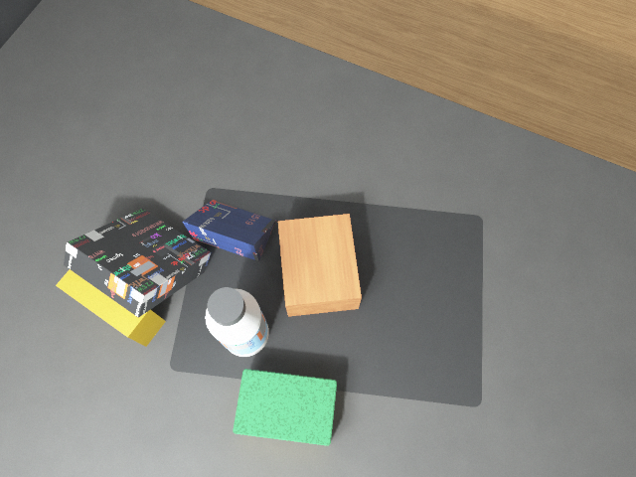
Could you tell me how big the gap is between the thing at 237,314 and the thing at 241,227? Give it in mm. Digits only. 55
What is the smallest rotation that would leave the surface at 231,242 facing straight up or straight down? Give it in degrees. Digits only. 89
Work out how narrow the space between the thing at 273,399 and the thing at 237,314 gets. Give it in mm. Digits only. 17
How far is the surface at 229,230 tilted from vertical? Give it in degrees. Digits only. 45
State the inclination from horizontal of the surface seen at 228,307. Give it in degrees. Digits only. 0
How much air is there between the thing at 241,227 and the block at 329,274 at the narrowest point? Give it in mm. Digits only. 13
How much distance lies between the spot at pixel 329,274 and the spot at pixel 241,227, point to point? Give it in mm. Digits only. 110
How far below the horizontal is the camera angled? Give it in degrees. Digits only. 69
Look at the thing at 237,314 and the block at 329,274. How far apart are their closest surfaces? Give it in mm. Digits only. 23
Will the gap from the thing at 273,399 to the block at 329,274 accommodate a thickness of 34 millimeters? yes
